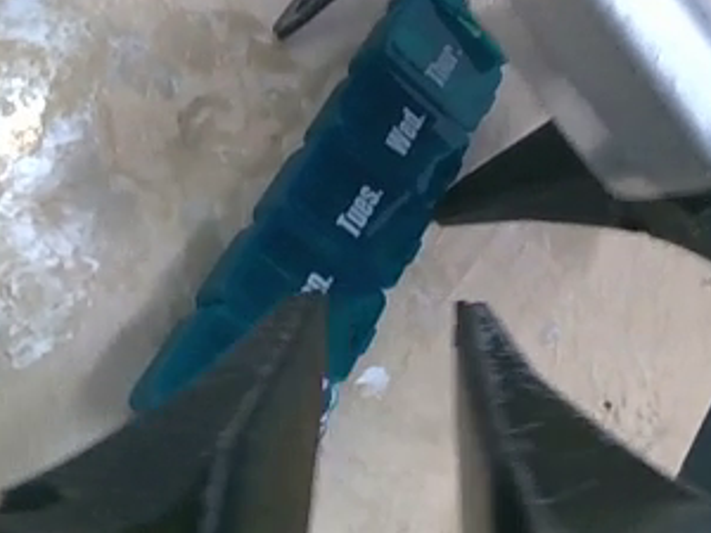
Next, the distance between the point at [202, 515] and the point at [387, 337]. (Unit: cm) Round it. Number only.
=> 19
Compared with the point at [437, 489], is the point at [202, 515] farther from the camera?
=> Nope
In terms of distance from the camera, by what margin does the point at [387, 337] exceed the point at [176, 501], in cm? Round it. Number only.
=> 19
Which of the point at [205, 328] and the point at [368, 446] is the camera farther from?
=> point at [368, 446]
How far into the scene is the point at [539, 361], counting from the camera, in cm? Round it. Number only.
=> 29
